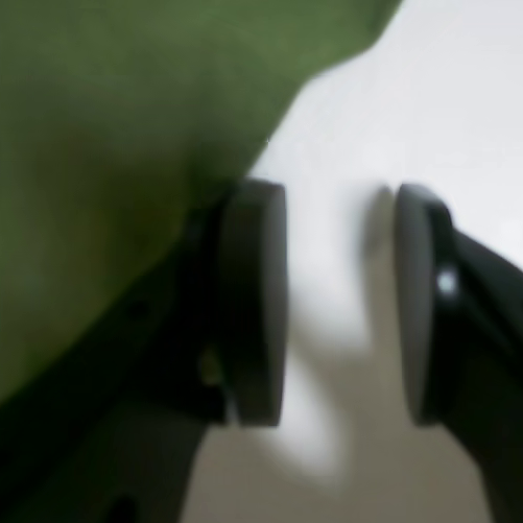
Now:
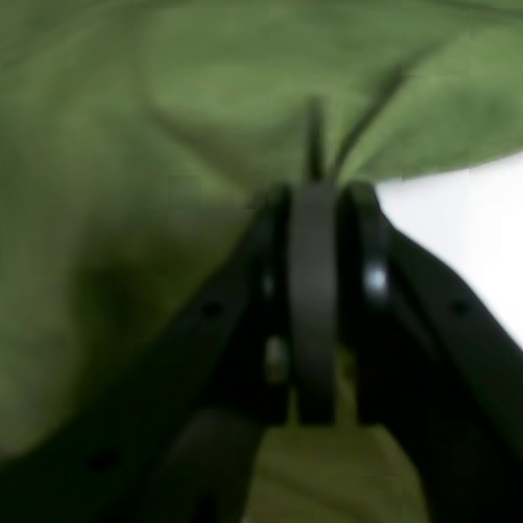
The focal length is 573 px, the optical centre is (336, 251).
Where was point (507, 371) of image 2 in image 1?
on the gripper
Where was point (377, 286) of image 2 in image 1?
on the gripper
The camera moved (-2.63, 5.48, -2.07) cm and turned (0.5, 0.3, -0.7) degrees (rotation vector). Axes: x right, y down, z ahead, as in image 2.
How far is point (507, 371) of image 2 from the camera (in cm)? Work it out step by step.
Match in image 1: it moves with the camera, so can't triangulate
Depth by eye ≈ 6.9 cm
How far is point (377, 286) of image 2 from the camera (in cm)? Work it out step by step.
Match in image 1: it moves with the camera, so can't triangulate
Depth by eye ≈ 8.8 cm
